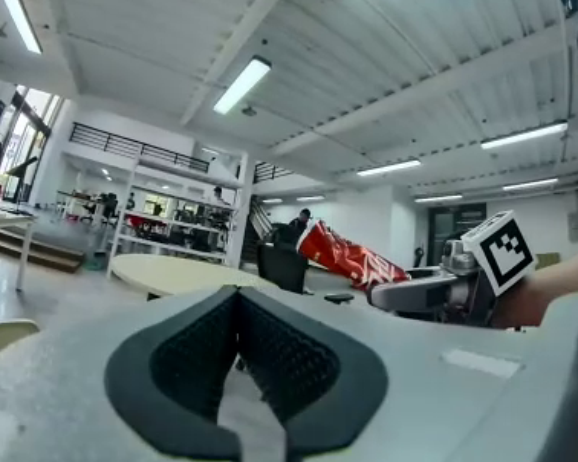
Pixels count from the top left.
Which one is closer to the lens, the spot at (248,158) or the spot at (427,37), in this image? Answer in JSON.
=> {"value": "spot at (427,37)"}
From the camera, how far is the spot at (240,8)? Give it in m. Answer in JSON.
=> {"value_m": 1.32}
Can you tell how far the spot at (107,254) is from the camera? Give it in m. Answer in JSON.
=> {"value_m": 2.87}
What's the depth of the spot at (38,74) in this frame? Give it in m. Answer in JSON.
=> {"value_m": 1.68}
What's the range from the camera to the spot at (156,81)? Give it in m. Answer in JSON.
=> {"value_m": 2.32}
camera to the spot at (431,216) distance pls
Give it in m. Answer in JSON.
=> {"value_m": 5.63}
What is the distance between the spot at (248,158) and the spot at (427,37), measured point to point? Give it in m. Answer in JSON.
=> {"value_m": 3.31}
